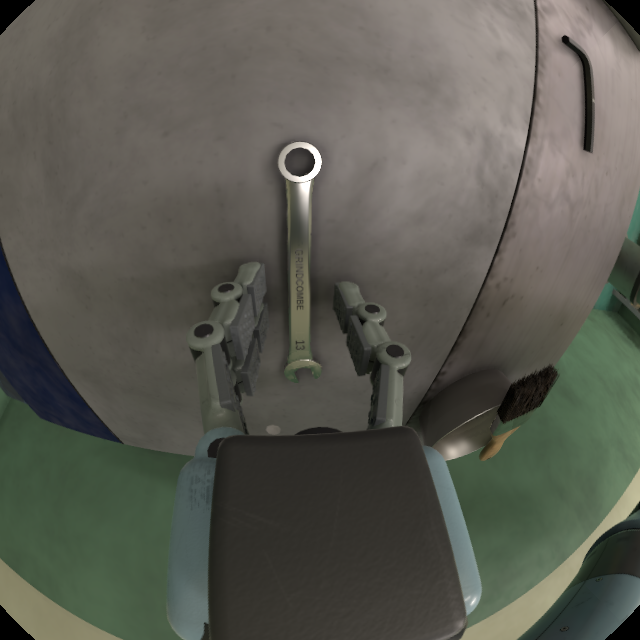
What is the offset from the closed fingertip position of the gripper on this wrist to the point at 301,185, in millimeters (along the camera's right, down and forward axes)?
(2, -57, -30)

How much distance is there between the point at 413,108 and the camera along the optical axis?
9.6 centimetres

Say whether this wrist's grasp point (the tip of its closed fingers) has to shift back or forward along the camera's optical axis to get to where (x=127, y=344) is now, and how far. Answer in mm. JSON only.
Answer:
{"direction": "forward", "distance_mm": 28}

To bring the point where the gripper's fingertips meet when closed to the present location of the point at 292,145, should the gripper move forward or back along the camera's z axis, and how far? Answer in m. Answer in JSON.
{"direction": "back", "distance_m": 0.045}

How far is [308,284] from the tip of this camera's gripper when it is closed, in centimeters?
1.4

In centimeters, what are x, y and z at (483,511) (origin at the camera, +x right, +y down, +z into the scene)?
(34.2, 40.1, 35.7)

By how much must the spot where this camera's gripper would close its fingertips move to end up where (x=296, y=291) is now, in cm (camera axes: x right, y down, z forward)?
(-0.3, -0.8, 0.9)

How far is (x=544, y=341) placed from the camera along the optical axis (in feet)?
0.754

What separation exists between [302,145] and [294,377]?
0.163 meters

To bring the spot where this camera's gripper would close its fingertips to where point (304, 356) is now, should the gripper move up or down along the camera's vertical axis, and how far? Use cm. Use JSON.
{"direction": "down", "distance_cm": 3.6}

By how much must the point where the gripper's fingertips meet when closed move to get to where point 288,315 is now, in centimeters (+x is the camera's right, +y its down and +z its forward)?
(-1.0, 0.6, 2.6)

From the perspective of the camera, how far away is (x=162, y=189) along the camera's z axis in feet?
0.362

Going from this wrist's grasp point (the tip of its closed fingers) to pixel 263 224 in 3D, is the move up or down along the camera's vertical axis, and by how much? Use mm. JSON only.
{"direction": "up", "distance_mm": 43}

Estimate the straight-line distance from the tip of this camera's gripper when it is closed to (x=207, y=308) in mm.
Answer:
66

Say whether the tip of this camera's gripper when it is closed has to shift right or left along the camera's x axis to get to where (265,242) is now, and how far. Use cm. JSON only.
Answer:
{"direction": "left", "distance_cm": 2.0}

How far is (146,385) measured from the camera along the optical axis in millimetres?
206

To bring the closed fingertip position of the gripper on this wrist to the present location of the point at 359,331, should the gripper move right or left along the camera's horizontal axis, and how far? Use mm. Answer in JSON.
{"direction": "right", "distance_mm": 28}

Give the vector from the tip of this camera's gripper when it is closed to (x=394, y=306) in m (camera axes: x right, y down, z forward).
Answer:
(0.063, 0.000, 0.030)
